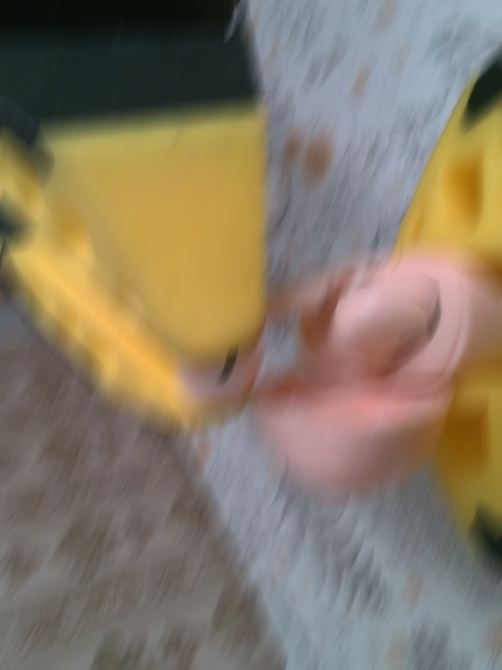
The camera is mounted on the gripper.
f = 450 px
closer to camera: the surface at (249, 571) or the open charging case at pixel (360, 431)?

It's the open charging case at pixel (360, 431).

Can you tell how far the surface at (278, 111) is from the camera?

About 43.3 cm.

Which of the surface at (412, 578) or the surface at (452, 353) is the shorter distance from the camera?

I'd say the surface at (452, 353).

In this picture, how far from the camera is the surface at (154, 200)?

Estimated at 6.3 cm.

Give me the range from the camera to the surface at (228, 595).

About 52.8 cm from the camera.

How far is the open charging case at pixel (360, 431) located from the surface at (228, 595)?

Around 55.5 cm, point to point.

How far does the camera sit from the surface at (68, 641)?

That's 44.8 cm.

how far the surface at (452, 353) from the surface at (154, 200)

My estimate is 4.7 cm.

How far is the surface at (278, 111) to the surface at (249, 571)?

Looks like 50.8 cm.

